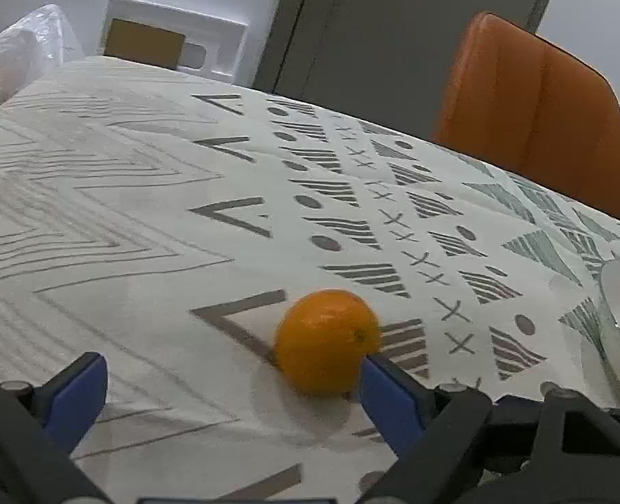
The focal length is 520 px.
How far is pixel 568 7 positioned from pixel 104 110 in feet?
5.649

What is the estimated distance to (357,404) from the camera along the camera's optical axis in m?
0.211

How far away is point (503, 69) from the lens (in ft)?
2.398

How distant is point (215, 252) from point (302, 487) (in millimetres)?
124

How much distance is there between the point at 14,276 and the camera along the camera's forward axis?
18.7cm

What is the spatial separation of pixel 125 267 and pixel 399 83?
1.666m

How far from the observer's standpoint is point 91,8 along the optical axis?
1.425m

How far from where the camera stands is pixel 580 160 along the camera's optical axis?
847 millimetres

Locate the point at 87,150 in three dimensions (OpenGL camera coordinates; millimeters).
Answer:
(-134, 62, -287)

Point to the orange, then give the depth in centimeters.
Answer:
[327,341], 18.9 centimeters

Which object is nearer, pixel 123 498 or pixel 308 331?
pixel 123 498

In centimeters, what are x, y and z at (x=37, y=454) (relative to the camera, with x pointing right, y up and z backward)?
(-4.1, -3.2, -6.7)

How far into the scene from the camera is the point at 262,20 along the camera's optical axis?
1.540 m

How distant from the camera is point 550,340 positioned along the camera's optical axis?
29.6 centimetres

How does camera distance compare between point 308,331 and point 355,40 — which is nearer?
point 308,331

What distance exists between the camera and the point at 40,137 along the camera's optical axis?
0.278 m

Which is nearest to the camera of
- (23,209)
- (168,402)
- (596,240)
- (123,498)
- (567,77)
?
(123,498)

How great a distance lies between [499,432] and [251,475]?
0.100m
